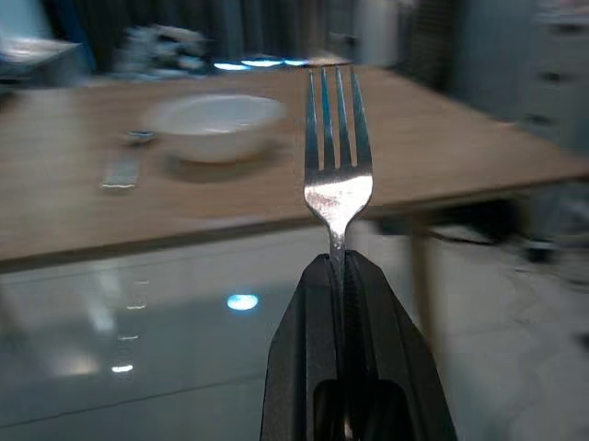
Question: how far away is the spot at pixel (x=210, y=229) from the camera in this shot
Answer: 35.4 centimetres

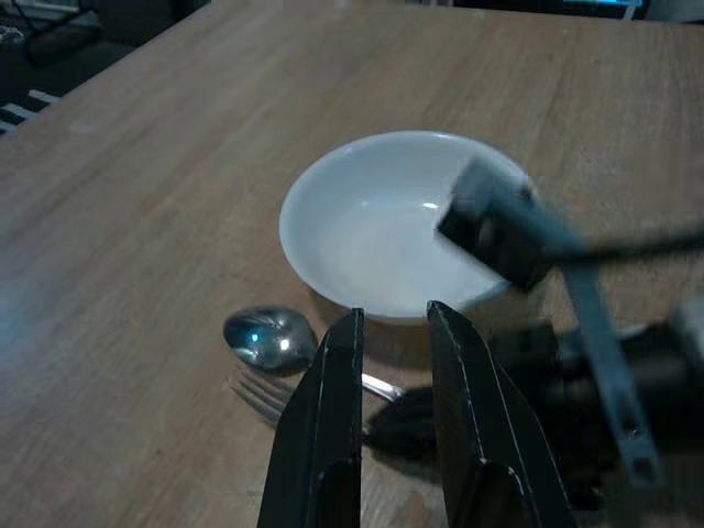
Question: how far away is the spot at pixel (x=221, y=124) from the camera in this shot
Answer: 44.1 centimetres

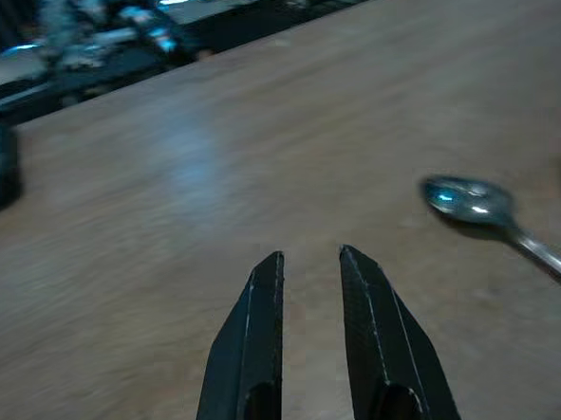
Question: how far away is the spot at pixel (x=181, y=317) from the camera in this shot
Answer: 19.6 centimetres

